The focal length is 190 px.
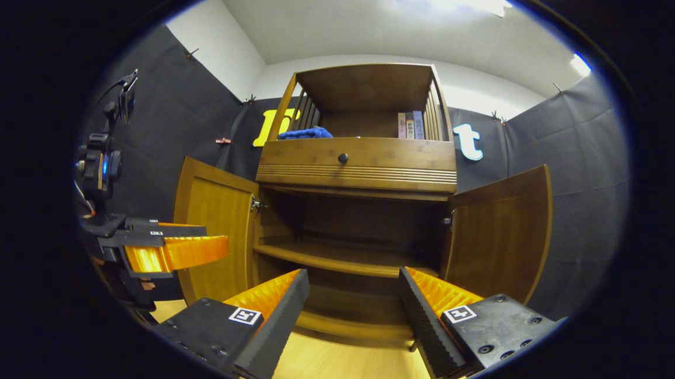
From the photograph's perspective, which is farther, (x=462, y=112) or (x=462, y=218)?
(x=462, y=112)

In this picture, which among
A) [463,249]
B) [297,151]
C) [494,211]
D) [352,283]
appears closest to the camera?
[494,211]

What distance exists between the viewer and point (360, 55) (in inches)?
64.22

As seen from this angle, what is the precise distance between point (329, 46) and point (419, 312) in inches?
97.83

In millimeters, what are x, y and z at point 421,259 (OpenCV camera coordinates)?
(283, 277, 552)

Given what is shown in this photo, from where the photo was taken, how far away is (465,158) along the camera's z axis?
84.6 cm

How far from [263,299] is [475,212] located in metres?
0.34

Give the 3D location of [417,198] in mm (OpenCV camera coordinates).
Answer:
(188, 24, 414)

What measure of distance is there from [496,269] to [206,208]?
550mm

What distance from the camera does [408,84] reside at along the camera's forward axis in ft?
2.12

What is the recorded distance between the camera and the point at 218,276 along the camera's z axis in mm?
352

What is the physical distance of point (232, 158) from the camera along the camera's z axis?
110.1cm

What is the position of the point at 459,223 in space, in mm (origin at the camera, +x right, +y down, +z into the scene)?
(251, 82, 324)

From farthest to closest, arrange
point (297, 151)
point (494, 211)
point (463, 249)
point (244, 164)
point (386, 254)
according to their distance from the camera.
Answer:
point (244, 164)
point (386, 254)
point (297, 151)
point (463, 249)
point (494, 211)

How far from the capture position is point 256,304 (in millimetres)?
84

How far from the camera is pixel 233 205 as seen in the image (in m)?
0.43

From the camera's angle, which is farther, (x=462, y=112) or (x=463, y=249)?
(x=462, y=112)

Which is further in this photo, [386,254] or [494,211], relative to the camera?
[386,254]

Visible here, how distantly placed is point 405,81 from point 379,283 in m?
1.06

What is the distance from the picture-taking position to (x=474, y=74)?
1.26m

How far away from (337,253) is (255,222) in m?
0.30

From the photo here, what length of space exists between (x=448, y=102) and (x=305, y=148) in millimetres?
1398

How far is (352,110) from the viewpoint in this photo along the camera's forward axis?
0.94m
